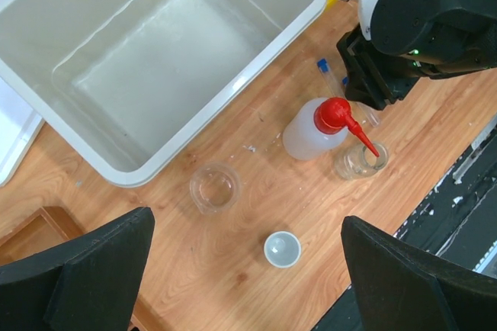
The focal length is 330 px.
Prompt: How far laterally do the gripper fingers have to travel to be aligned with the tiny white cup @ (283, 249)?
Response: Estimate: 0.044 metres right.

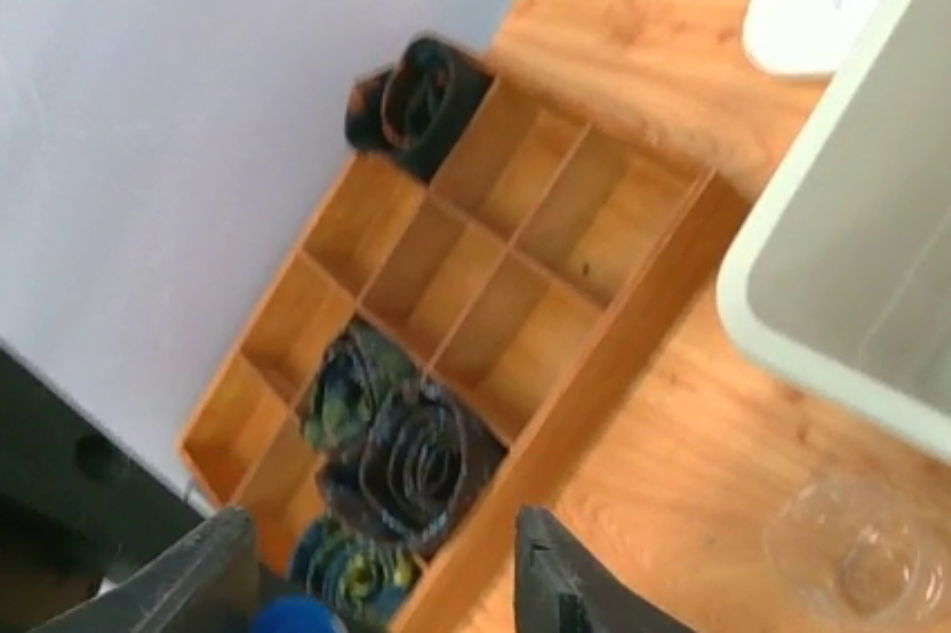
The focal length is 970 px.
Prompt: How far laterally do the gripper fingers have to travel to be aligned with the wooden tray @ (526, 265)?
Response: Estimate: 0.064 metres right.

